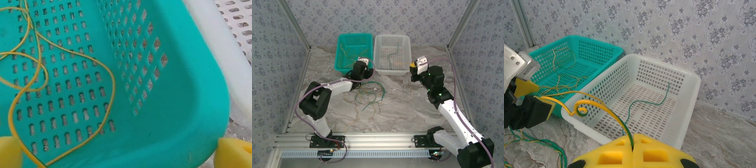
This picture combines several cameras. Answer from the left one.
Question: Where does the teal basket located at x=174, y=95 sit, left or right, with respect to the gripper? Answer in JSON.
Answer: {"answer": "right"}

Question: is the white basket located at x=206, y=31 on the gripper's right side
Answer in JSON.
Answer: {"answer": true}

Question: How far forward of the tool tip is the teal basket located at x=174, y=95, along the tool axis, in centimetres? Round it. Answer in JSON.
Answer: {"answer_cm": 3}

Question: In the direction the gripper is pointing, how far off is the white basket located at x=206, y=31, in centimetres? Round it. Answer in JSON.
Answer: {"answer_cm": 4}

